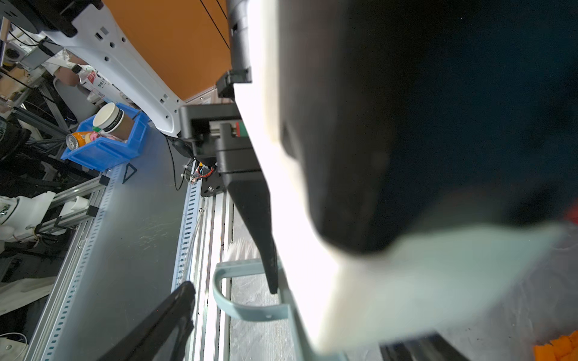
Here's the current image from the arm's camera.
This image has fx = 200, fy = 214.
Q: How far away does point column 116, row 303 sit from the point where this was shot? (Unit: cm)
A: 45.6 centimetres.
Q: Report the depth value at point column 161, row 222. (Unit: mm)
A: 515 millimetres.
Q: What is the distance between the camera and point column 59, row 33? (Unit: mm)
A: 252 millimetres.
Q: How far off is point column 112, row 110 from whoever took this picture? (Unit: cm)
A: 64.4 centimetres.
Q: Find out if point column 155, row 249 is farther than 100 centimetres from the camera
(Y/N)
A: N.
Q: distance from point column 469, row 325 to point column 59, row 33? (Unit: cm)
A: 59.7 centimetres.
